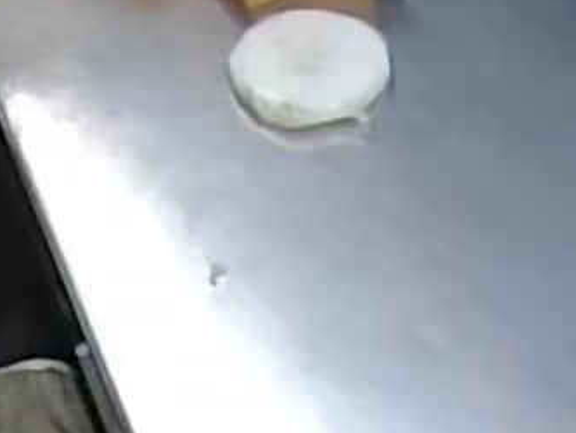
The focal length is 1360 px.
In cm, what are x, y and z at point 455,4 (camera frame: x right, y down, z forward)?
(6.3, -7.9, 51.4)

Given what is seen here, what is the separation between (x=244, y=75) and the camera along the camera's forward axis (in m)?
0.476

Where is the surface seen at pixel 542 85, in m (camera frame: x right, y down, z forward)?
(0.088, -0.045, 0.475)

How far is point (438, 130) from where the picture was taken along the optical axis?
1.541ft

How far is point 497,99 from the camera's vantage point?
474 mm

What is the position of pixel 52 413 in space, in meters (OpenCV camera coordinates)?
(-0.089, 0.074, 0.510)

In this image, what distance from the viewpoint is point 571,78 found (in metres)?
0.475

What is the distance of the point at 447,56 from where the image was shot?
0.494 m

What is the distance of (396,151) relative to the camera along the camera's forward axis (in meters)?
0.466

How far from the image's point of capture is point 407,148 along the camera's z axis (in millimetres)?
468

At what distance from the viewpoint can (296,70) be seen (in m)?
0.477

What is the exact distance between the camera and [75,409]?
51.0 cm

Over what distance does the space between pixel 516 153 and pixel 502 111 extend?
2.0 centimetres
